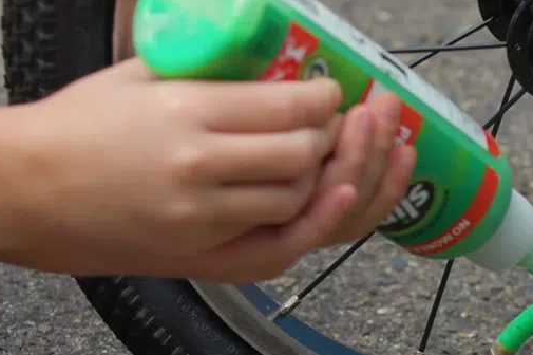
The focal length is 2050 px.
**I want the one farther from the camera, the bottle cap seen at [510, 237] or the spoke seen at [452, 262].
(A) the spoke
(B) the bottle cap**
A

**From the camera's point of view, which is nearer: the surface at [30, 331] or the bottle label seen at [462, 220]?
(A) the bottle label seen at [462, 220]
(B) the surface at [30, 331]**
A

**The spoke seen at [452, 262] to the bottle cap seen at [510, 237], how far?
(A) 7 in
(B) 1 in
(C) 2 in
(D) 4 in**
A

